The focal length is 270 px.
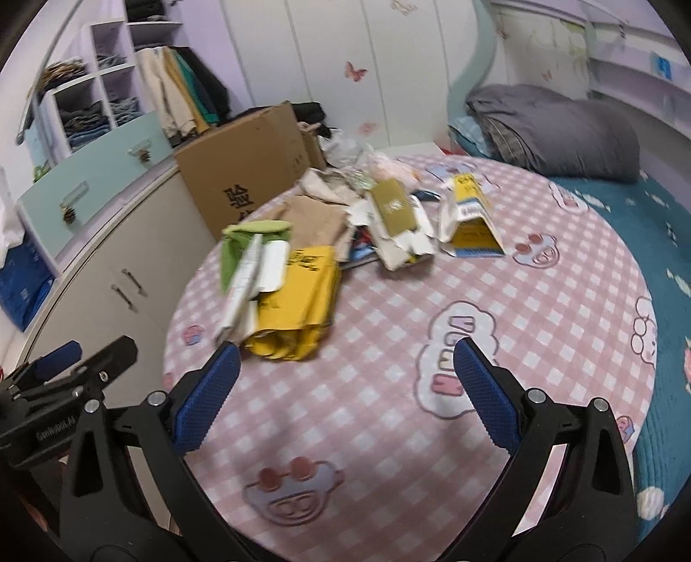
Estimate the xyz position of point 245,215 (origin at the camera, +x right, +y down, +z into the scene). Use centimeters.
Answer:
(-41.1, -20.1, 100.2)

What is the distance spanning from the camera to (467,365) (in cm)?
9.6

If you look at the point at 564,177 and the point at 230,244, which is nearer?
the point at 230,244

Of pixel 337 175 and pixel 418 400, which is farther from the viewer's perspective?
pixel 337 175

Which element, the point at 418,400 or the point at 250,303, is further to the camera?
the point at 250,303

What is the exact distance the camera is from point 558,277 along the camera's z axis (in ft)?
0.615

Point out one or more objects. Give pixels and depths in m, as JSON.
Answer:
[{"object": "table", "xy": [389, 346], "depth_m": 0.190}]

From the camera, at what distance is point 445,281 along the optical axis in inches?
8.80

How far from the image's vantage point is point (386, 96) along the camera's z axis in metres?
1.253

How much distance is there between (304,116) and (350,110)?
0.302 meters

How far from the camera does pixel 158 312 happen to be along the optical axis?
742 millimetres

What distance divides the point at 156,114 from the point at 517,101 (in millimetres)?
1624

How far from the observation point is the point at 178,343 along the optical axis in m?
0.235

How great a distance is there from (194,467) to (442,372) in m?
0.199

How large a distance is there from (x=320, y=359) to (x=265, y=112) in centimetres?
85.0

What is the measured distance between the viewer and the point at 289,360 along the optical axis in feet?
0.650

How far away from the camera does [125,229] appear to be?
2.049 feet

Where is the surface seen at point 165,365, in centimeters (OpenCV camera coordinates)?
(-19.0, 10.3, 21.5)
